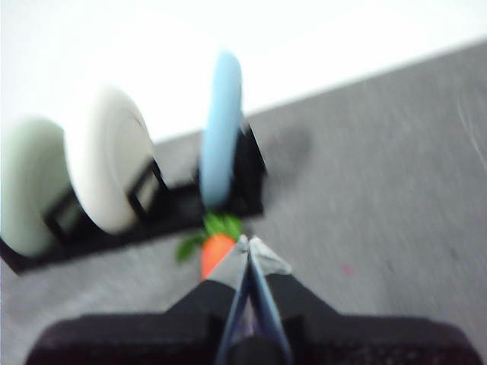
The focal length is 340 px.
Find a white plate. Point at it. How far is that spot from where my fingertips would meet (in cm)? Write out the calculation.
Where the fingertips would meet: pixel (249, 247), depth ≈ 13.4 cm
White plate: pixel (109, 146), depth ≈ 40.5 cm
Forward = object depth − fingertip depth = 40.5 − 13.4 = 27.1 cm
Right of the fingertips ≈ -16.5 cm
Down from the fingertips ≈ -6.7 cm
Total distance = √(forward² + right² + down²) = √(27.1² + (-16.5)² + (-6.7)²) = 32.4 cm
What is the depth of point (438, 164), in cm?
40.2
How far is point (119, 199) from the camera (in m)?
0.43
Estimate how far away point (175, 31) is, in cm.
71.6
